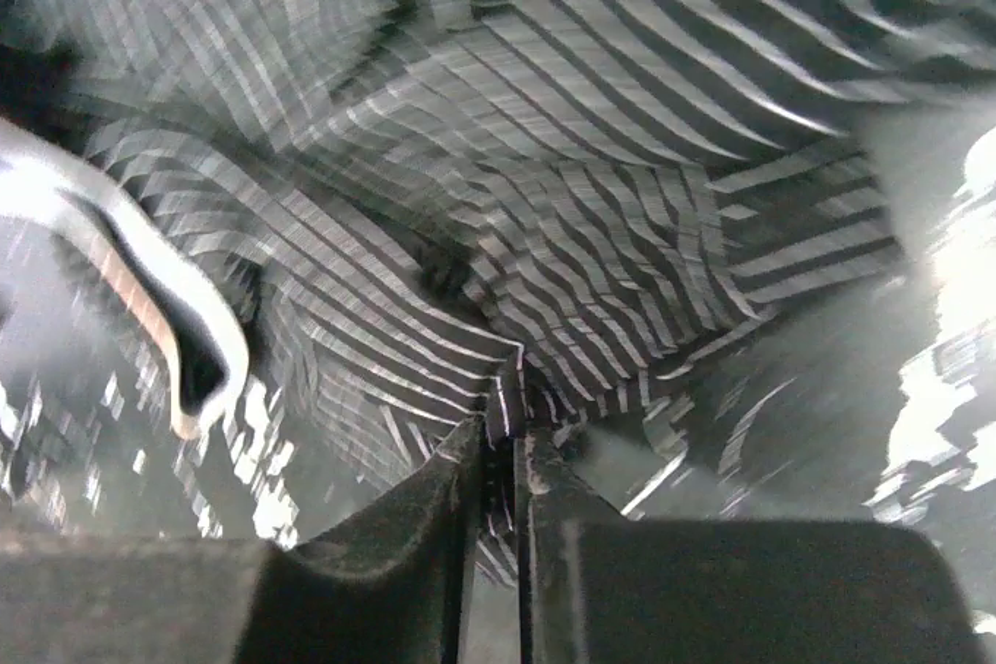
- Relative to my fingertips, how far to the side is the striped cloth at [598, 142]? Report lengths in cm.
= right by 2.2
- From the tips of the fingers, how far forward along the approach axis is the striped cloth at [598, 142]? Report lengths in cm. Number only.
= 2.9
